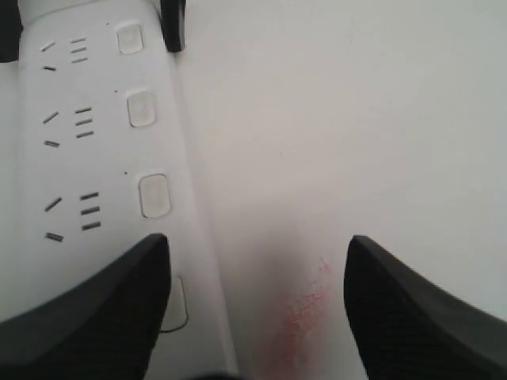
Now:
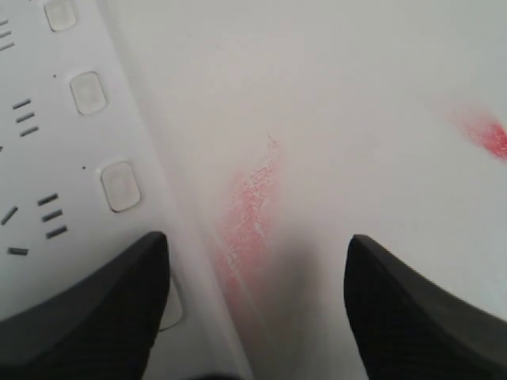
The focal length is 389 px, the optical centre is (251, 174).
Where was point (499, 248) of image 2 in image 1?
out of view
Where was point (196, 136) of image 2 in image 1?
[246, 245]
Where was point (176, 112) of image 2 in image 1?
[231, 216]
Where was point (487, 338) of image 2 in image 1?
on the gripper
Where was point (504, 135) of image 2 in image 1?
out of view
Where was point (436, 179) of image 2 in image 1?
hidden
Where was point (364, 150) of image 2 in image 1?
hidden
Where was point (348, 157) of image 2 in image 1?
hidden
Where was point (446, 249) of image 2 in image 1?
out of view
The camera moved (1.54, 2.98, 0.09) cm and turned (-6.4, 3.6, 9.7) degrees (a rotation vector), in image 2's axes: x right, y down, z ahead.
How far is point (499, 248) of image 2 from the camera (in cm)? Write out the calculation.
Match in image 1: out of view, so can't triangulate
Estimated depth: about 15.3 cm
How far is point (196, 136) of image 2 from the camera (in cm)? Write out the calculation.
Match in image 1: (246, 245)
Lens distortion: small
Without the rotation = (246, 245) rotated by (6.4, -3.6, -9.7) degrees = (230, 203)
Shift in y = 203 - 136 = 67 px
Pixels from centre = 203 - 174 = 29 px
Depth = (focal length * move down - pixels from centre * move ahead) / shift = (389 * 2.98 - 29 * 0.09) / 67 = (1159.22 - 2.61) / 67 = 1156.61 / 67 = 17.3 cm
